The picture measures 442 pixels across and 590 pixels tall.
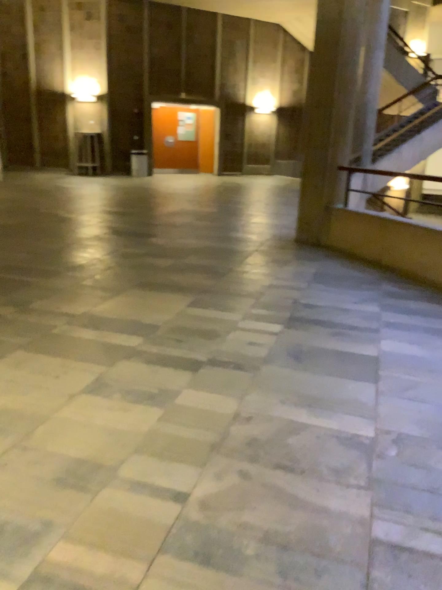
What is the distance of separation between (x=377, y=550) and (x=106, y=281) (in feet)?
10.1

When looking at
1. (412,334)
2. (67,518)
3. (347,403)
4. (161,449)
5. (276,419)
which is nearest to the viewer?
(67,518)

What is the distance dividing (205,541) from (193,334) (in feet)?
5.49

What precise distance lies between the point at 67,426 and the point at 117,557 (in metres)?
0.77

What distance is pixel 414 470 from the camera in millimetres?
1878

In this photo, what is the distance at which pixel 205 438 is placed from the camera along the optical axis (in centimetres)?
204

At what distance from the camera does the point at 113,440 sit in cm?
201

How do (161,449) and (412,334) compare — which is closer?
(161,449)

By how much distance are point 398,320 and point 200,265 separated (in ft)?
6.38

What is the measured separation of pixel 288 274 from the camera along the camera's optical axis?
4527 millimetres

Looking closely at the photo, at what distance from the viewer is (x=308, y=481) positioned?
1804 millimetres

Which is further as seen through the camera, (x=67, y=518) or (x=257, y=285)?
(x=257, y=285)

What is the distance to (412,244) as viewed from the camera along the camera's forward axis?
4449mm

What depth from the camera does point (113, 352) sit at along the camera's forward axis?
9.23ft

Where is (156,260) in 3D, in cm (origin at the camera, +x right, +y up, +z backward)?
(-61, 27, -478)

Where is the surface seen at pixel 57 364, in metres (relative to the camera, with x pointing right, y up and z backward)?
(-0.87, -0.41, -2.65)

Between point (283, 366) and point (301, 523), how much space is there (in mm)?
1155

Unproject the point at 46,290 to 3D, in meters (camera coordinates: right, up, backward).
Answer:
(-1.36, -0.01, -3.86)

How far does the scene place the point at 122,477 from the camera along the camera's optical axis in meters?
1.80

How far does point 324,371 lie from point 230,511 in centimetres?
120

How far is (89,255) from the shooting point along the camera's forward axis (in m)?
4.86

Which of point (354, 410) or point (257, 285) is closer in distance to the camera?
point (354, 410)

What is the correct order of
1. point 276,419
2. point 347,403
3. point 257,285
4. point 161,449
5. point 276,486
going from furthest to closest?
point 257,285
point 347,403
point 276,419
point 161,449
point 276,486
